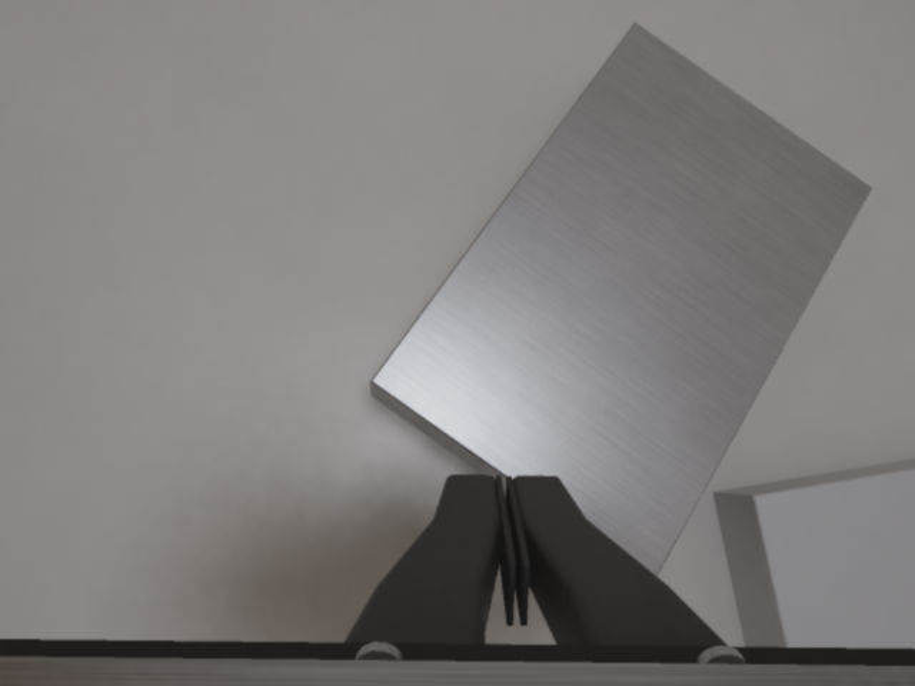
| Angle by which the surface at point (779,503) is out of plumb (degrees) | 90 |
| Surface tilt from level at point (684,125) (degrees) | 0 |
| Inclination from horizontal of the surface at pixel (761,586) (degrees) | 90 |
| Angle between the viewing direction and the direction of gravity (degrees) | 13 |
